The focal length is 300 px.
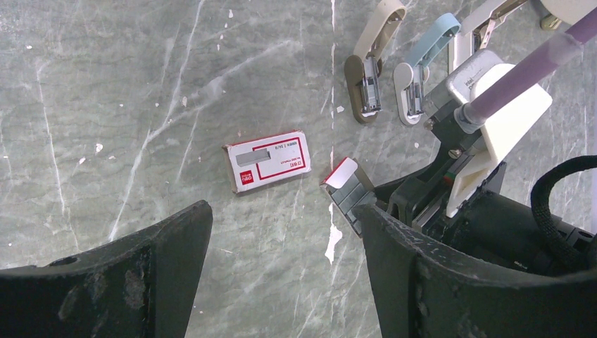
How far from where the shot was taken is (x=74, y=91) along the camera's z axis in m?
0.200

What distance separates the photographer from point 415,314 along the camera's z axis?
8.0 centimetres

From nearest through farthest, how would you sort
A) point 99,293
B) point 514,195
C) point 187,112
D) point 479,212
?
point 99,293
point 479,212
point 187,112
point 514,195

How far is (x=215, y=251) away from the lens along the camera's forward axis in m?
0.247

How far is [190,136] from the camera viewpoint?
235 millimetres

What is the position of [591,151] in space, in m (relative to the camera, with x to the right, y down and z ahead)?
(0.553, -0.036, 0.567)

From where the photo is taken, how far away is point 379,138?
32.4cm

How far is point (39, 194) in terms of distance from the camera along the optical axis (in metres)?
0.193

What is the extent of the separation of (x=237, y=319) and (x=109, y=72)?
215 mm

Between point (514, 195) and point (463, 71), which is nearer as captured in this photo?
point (463, 71)

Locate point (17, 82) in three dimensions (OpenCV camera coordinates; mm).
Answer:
(-174, -55, 187)

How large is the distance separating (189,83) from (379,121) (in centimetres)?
19.4

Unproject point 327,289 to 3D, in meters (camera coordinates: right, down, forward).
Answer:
(0.030, 0.117, 0.298)

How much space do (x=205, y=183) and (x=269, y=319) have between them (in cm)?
13.4

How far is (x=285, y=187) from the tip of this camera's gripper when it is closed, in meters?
0.125

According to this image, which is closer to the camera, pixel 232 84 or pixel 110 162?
pixel 110 162

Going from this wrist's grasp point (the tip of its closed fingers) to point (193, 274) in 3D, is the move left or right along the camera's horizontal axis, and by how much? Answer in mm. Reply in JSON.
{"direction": "left", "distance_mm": 36}

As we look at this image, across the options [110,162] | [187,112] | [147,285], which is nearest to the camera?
[147,285]

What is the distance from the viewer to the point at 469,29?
1.136 ft

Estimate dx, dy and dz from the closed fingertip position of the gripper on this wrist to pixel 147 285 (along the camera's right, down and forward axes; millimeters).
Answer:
(-36, 15, -64)

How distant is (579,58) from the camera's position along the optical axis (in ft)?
1.759

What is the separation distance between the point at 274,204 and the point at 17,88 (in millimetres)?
192

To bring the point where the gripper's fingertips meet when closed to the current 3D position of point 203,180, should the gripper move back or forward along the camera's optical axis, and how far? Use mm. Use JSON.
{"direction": "forward", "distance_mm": 92}

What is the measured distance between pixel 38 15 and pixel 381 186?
288mm

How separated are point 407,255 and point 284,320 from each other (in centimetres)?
22.5

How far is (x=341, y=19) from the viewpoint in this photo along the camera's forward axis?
0.297m
